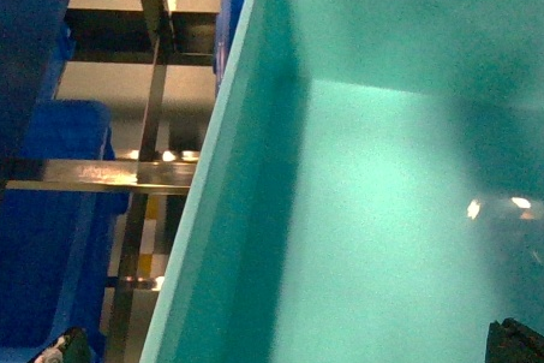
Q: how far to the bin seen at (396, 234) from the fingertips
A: Approx. 17.0 cm
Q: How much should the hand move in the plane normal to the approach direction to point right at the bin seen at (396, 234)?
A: Right by 6.9 cm, then down by 5.9 cm
